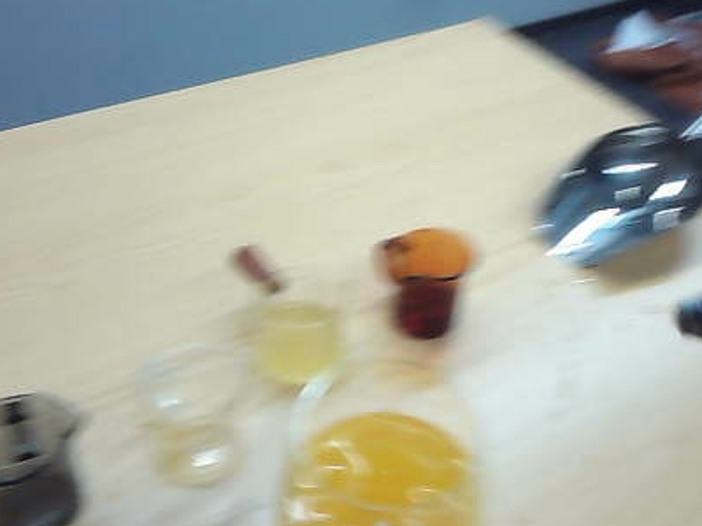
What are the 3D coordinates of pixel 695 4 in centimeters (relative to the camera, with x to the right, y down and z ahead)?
(141.1, -106.2, 318.9)

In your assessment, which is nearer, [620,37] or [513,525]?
[513,525]

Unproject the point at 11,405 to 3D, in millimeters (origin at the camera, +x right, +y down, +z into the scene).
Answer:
(-185, 79, 455)

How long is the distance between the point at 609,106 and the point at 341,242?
0.385 meters

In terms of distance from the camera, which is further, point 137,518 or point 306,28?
point 306,28

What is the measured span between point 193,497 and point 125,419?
0.244ft

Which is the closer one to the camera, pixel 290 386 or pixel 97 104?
pixel 290 386

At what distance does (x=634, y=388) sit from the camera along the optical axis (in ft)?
1.804

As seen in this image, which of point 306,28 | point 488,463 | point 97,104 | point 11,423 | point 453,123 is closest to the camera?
point 11,423

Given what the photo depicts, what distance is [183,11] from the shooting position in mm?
1944

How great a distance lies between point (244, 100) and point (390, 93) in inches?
6.02

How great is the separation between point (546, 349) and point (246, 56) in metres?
1.719

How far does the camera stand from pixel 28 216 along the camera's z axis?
66.2 centimetres

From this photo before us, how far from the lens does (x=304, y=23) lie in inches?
85.56

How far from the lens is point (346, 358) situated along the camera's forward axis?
1.836 ft

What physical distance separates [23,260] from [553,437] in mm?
410

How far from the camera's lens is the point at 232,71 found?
2131 millimetres

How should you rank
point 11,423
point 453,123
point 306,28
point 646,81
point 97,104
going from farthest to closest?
1. point 646,81
2. point 306,28
3. point 97,104
4. point 453,123
5. point 11,423

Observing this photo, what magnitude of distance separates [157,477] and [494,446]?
20.8cm

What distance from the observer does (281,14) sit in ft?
6.936

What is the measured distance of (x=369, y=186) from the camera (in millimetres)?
718

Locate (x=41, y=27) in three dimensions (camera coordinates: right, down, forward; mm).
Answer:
(-656, -502, 1774)

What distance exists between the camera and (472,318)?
0.596 m
